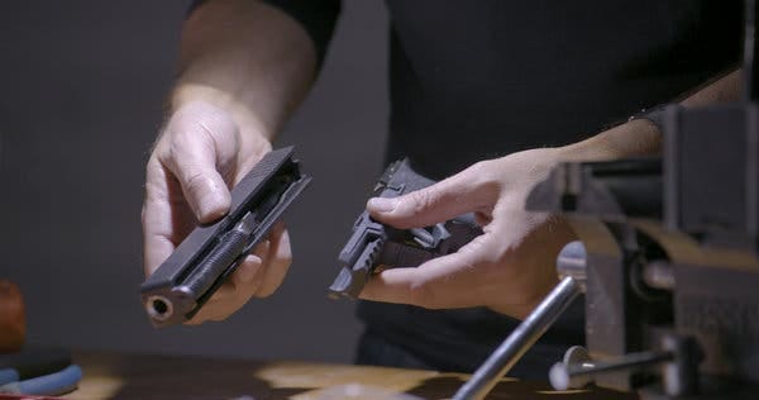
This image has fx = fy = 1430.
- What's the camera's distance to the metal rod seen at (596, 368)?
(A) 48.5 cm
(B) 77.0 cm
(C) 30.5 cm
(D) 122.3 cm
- (B) 77.0 cm
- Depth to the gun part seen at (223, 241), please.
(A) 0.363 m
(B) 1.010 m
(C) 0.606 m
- (B) 1.010 m
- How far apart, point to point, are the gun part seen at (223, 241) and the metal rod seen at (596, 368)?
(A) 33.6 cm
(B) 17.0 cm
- (A) 33.6 cm
